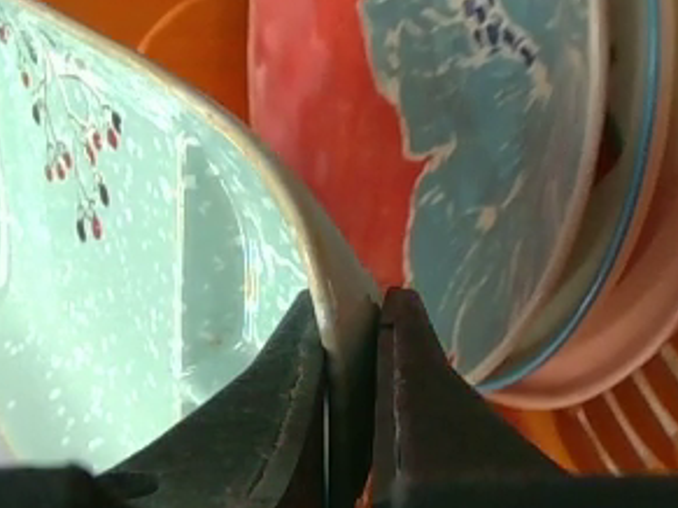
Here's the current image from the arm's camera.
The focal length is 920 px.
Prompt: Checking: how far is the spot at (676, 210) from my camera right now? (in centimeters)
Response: I'd estimate 21.6 centimeters.

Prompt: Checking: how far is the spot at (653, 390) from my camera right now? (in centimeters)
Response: I'd estimate 30.4 centimeters.

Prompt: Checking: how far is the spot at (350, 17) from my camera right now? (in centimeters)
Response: I'd estimate 33.2 centimeters.

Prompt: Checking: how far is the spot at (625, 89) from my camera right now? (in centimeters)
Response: I'd estimate 20.7 centimeters.

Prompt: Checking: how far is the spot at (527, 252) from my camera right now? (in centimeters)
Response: I'd estimate 24.1 centimeters.

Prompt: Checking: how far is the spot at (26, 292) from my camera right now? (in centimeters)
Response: I'd estimate 27.4 centimeters.

